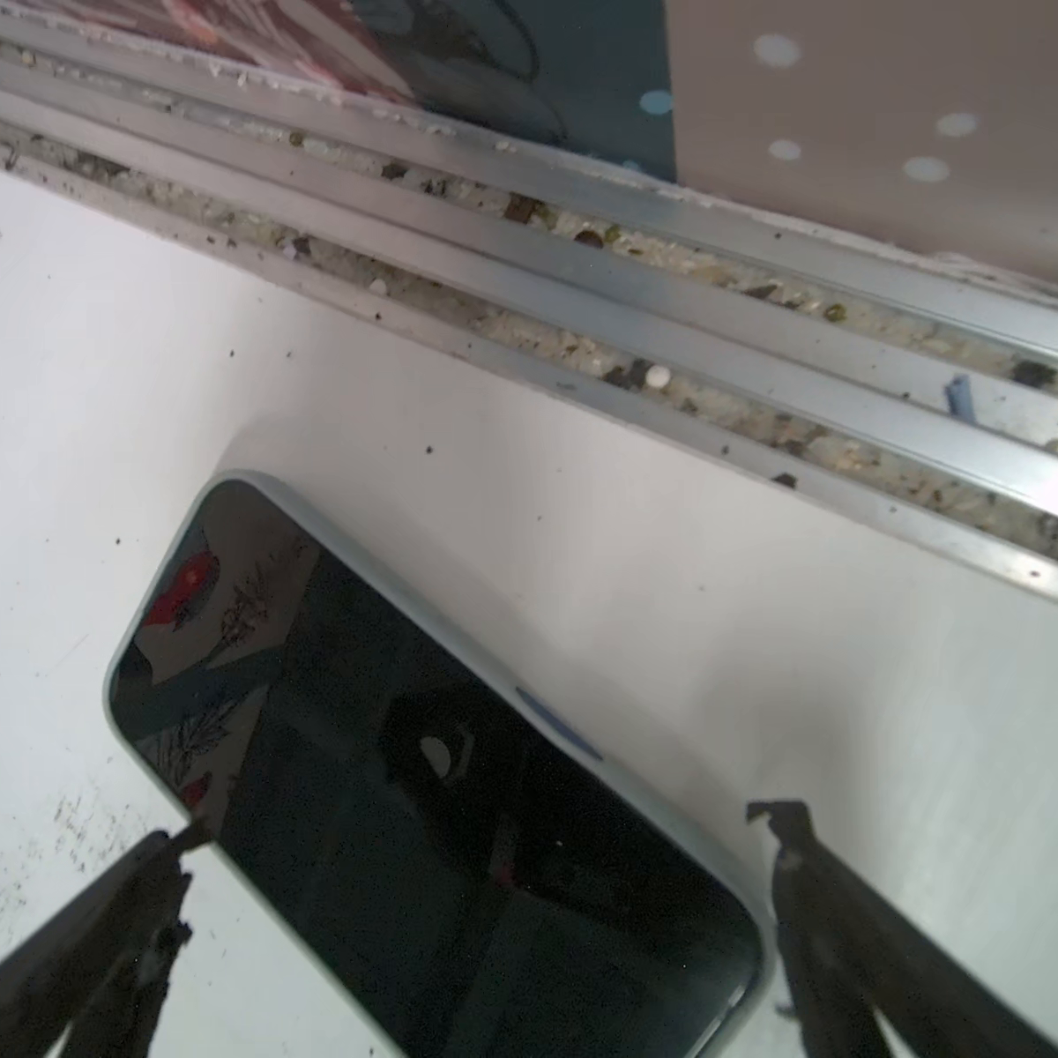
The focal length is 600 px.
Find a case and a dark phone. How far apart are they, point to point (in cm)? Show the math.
Case: at (558, 726), depth ≈ 11.9 cm
Dark phone: at (421, 778), depth ≈ 12.5 cm
Difference in the image plane ≈ 3.1 cm
Depth difference = 12.5 - 11.9 = 0.6 cm
Straight-line distance = √(difference in the image plane² + depth difference²) = √(3.1² + 0.6²) = 3.2 cm
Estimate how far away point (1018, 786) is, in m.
0.101
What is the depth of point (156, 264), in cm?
16.9
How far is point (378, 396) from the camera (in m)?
0.144
